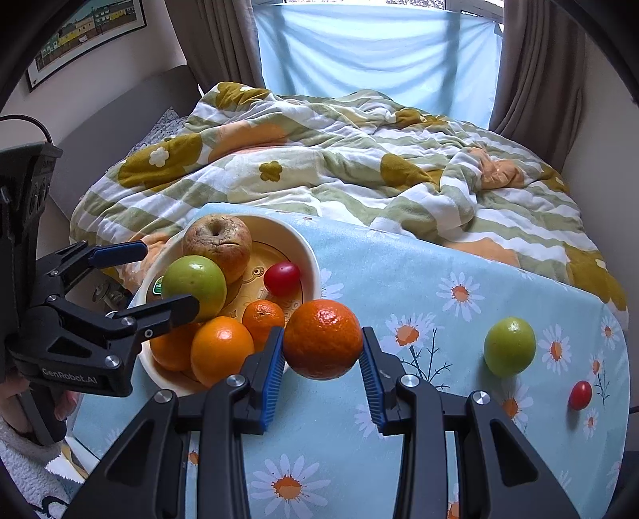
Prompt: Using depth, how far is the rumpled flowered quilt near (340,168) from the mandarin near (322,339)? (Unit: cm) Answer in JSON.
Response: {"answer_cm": 60.0}

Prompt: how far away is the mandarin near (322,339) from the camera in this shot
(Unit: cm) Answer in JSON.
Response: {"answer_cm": 9.5}

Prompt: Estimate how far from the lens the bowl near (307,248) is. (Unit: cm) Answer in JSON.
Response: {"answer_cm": 22.2}

